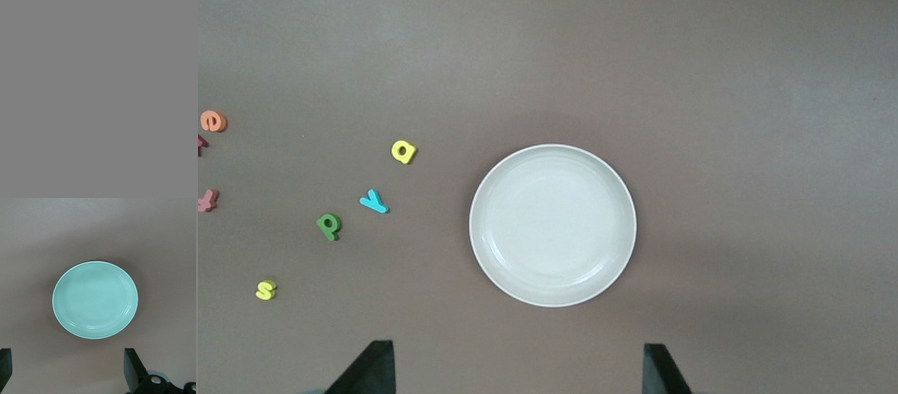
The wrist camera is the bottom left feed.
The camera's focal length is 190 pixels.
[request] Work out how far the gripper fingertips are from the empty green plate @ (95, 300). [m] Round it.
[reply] 0.30 meters
